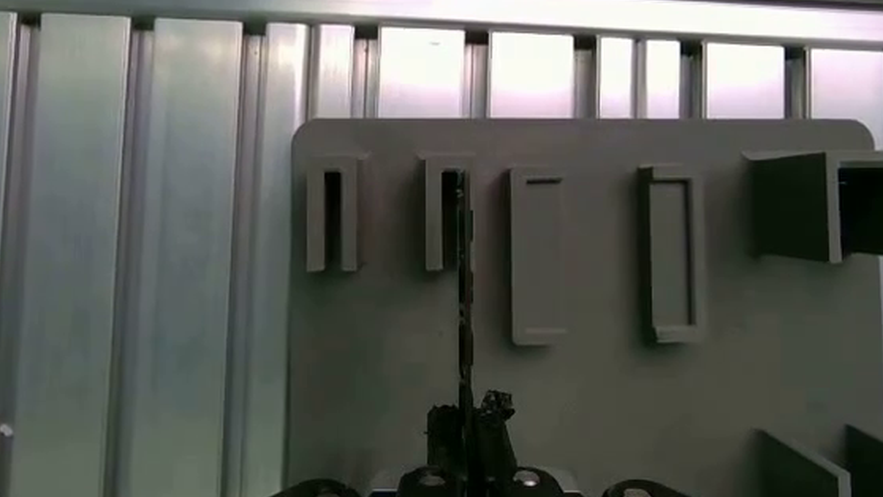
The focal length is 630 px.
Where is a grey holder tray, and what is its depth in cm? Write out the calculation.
Position in the image: (666, 314)
Endpoints: (290, 329), (882, 329)
Apparent span = 882 - 290 = 592 px
Actual span ≈ 20.7 cm
Distance from the camera = focal length * actual span / apparent span = 630 * 20.7 / 592 = 22.0 cm
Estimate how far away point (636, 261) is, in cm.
21.6
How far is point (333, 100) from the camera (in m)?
0.22
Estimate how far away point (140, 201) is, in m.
0.21
